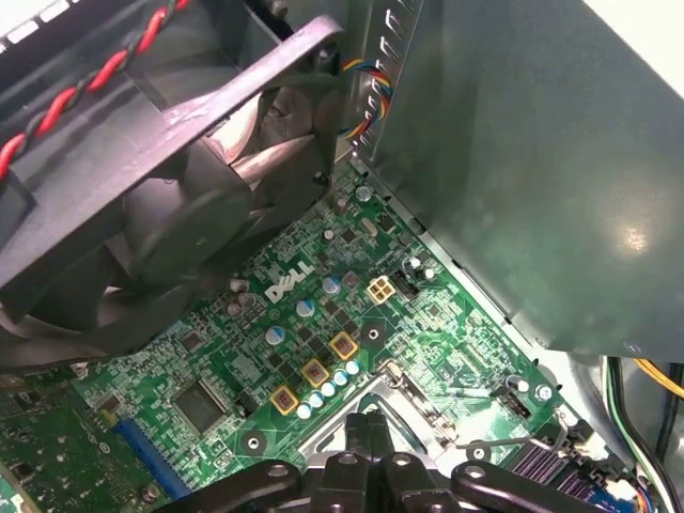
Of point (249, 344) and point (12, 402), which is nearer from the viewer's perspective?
point (12, 402)

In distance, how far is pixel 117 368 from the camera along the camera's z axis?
19.7 centimetres

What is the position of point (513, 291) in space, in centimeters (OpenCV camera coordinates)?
(7.8, 1.3, 19.2)

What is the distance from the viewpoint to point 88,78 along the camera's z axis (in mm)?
63

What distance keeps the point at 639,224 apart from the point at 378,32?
0.312 feet

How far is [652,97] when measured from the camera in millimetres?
81

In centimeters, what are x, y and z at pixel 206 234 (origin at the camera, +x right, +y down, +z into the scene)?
(-3.6, -0.7, 11.2)

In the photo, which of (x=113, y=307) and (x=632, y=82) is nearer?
(x=632, y=82)

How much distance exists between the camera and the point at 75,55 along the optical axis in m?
0.068

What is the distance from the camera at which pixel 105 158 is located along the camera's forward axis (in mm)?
66

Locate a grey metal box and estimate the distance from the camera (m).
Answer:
[535, 159], 0.120 m

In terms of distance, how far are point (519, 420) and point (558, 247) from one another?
10.6 cm

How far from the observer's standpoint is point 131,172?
0.216 feet

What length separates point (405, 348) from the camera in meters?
0.208

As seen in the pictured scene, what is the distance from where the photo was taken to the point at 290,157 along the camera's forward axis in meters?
0.131

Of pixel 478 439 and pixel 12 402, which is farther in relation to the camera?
pixel 478 439

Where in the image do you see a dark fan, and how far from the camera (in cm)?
[161, 215], 9.4 cm

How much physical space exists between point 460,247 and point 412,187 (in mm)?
38

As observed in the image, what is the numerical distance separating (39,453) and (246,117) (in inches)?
5.07
